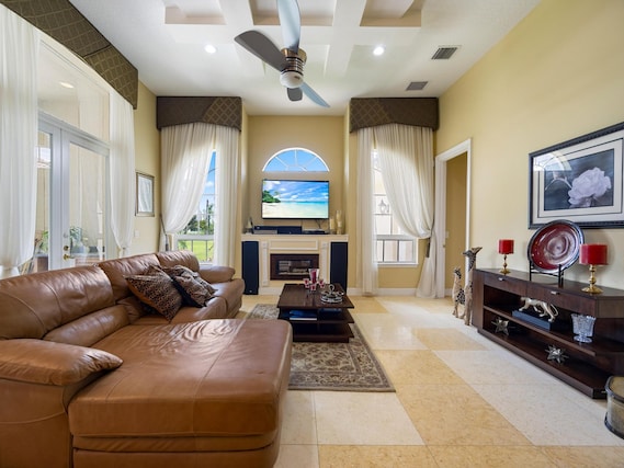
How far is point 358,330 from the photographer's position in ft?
10.9

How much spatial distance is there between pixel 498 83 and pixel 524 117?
2.16 feet

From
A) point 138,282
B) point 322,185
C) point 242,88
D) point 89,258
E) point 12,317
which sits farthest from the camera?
point 322,185

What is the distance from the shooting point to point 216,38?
3048 mm

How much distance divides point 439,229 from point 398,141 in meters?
1.61

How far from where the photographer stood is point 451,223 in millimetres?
5076

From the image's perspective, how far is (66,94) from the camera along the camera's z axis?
2.86 metres

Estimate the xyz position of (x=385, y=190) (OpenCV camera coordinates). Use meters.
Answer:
(1.23, -0.74, 5.01)

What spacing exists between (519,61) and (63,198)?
192 inches

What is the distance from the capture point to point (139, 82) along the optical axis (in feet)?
13.7

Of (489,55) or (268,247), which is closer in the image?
(489,55)

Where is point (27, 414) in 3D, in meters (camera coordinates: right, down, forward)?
(-1.22, 0.78, 1.20)

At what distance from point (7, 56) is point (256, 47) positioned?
6.01 feet

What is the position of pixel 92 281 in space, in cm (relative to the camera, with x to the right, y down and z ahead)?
(-157, 34, 201)

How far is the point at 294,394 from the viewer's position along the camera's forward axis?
206 cm

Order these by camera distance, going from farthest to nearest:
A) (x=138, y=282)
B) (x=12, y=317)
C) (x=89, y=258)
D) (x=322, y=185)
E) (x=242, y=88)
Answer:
1. (x=322, y=185)
2. (x=242, y=88)
3. (x=89, y=258)
4. (x=138, y=282)
5. (x=12, y=317)

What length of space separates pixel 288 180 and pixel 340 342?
3.22 metres

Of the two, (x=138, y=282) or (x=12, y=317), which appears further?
(x=138, y=282)

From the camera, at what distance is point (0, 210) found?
2017mm

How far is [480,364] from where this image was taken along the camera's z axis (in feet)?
8.58

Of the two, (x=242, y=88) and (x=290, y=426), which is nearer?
(x=290, y=426)

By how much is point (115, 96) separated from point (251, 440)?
3.99 m

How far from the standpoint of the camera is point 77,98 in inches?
119
